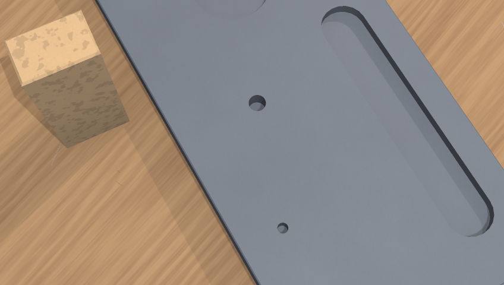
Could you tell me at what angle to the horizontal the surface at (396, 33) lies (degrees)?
0°
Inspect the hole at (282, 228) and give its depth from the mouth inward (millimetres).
6mm
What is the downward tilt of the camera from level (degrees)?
72°
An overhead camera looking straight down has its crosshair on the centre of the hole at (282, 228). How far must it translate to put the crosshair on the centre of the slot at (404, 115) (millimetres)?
67mm
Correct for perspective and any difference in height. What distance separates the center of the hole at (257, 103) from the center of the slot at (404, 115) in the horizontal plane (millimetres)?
59mm
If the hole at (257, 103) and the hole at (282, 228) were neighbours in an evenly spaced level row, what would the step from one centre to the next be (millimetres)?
52mm
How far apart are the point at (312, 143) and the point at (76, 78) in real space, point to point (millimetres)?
95mm
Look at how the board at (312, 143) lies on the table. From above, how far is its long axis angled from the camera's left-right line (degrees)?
60°
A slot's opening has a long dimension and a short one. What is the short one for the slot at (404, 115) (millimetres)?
19mm
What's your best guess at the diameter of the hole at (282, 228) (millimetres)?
4mm
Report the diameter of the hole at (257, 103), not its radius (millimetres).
7mm
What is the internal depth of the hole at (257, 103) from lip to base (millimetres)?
8mm
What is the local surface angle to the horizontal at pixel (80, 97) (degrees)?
90°
